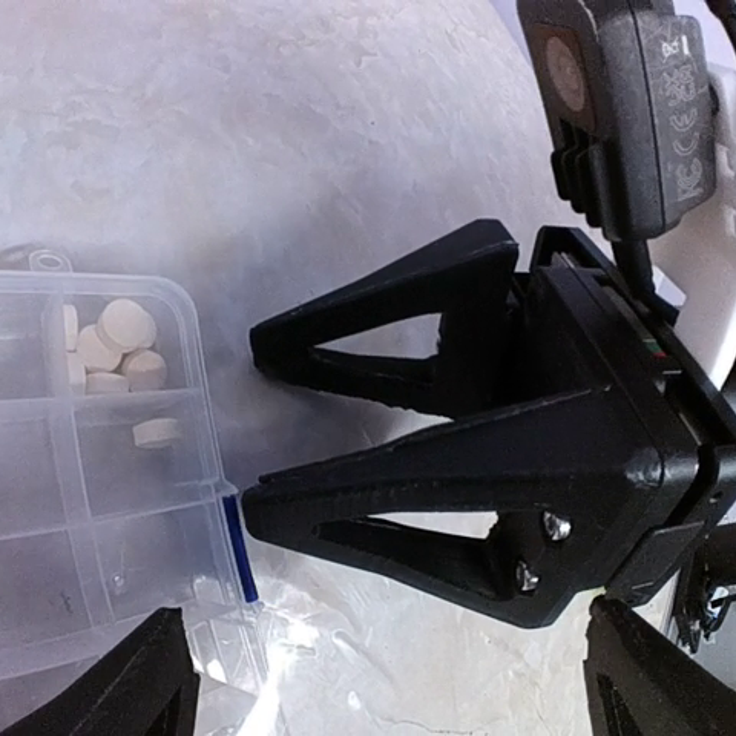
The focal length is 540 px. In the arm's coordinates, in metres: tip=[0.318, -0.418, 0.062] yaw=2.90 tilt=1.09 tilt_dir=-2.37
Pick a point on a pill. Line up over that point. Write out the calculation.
Pill: at (143, 367)
Going straight down, the gripper lands at: (240, 620)
Offset right in the image ≈ -0.034 m
Offset up in the image ≈ 0.063 m
Image right, in the arm's axes = (cos(yaw), sin(yaw)) = (cos(2.90), sin(2.90)) = (-0.971, 0.239)
Image up, in the arm's axes = (-sin(yaw), cos(yaw)) = (-0.239, -0.971)
Move = offset right × image right + offset up × image up = -0.034 × (-0.971, 0.239) + 0.063 × (-0.239, -0.971) = (0.018, -0.069) m
Goal = tip + move = (0.318, -0.418) + (0.018, -0.069) = (0.336, -0.487) m
Length of the move = √(0.018² + (-0.069)²) = 0.071 m
Lined up before moving (within 0.02 m)? 0.071 ≥ 0.02, so no
